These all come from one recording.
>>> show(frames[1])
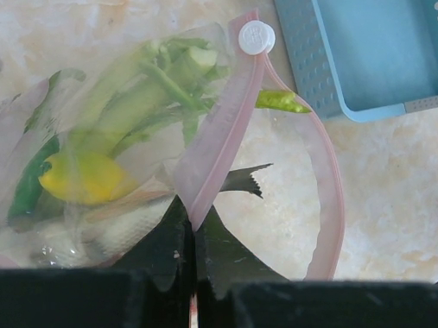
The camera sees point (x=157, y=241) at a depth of 10 centimeters.
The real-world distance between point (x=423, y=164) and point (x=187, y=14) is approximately 33 centimeters.
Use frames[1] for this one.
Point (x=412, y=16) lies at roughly 47 centimeters from the camera.
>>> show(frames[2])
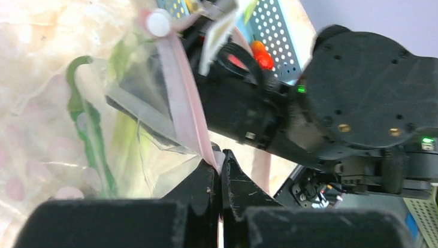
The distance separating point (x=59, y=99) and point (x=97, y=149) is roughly 8 centimeters.
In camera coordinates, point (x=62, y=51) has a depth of 35 centimeters.
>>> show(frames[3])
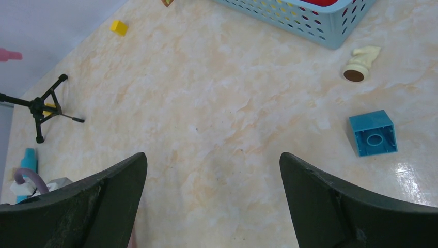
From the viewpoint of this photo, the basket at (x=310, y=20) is 23 centimeters away.
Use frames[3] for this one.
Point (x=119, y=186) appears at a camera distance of 10 centimeters.
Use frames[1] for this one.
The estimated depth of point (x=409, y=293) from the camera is 3 centimeters.
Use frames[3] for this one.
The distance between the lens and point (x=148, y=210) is 36 centimeters.
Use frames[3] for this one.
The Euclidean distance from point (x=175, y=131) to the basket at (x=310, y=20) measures 25 centimeters.
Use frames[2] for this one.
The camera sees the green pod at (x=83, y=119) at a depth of 34 centimeters.
